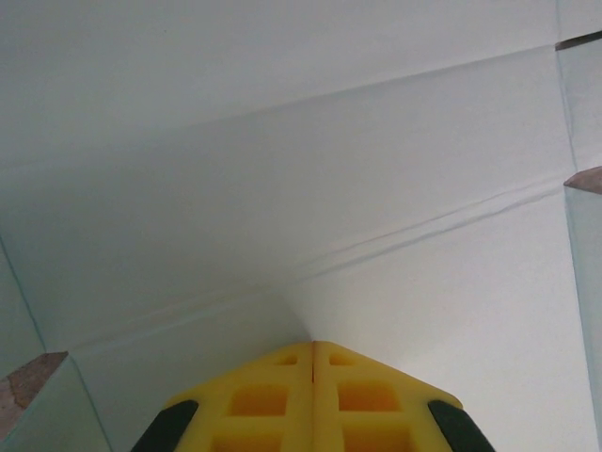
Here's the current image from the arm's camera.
The estimated depth of the sheet near 283,188 from the camera is three inches.
For the spot at 449,197 versus the spot at 25,389, the deeper object is the spot at 449,197.
Taking depth into account, the spot at 90,395 and the spot at 449,197 are four inches apart.
Seen from the camera, the spot at 150,391 lies at a depth of three inches.
